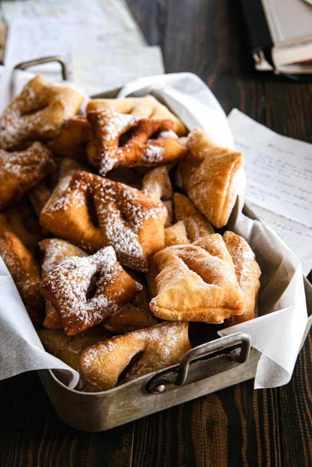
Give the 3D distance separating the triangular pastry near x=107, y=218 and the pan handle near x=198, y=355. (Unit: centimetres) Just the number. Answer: 15.3
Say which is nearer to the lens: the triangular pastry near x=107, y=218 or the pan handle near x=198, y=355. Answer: pan handle
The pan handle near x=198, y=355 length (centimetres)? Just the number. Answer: 8.0
